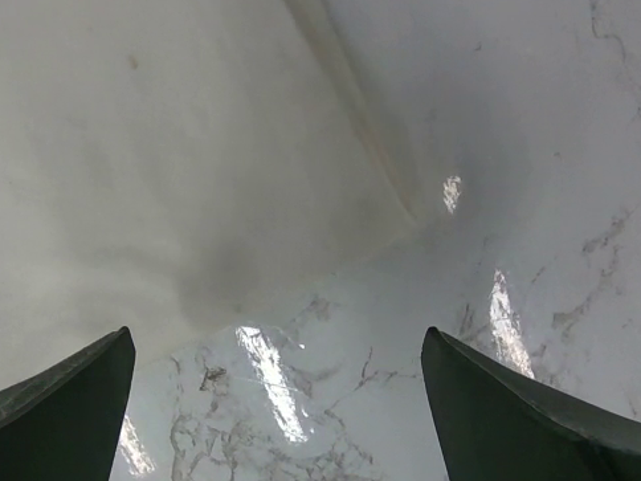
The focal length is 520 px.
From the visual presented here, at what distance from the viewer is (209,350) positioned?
18.5 centimetres

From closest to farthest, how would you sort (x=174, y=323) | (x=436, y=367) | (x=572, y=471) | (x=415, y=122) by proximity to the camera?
(x=572, y=471)
(x=436, y=367)
(x=415, y=122)
(x=174, y=323)

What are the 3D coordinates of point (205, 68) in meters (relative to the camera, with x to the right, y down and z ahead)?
(-0.037, -0.055, 0.166)

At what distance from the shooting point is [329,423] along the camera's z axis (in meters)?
0.185

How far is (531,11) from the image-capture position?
0.152m

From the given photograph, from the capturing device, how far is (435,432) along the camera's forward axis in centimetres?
18.0

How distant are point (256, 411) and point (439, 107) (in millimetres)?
122

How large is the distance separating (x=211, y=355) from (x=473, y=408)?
10.4 cm

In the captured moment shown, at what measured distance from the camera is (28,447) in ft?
0.274

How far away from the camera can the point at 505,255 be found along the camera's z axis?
16.6 cm

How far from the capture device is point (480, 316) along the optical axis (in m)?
0.170

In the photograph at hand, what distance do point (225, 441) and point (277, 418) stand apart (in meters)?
0.024

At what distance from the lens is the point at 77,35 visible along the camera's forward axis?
6.67 inches

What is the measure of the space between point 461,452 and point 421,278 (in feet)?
0.207

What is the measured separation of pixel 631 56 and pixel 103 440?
172 millimetres

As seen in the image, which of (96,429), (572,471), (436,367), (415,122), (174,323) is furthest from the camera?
(174,323)

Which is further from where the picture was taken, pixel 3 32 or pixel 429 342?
pixel 3 32

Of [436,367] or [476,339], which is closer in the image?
[436,367]

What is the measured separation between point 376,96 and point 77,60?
0.100 m

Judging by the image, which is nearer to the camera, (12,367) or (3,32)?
(3,32)

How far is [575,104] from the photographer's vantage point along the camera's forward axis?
155 millimetres

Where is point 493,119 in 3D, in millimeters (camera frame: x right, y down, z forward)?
(51, -35, 159)

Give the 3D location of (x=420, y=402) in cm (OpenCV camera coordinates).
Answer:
(3.4, 5.6, 17.9)
